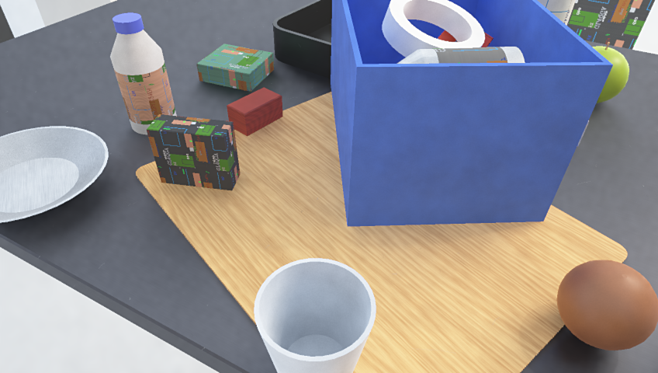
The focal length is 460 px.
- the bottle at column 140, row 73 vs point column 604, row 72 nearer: point column 604, row 72
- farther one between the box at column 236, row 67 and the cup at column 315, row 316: the box
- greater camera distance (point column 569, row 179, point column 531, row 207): point column 569, row 179
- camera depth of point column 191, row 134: 45.3 centimeters
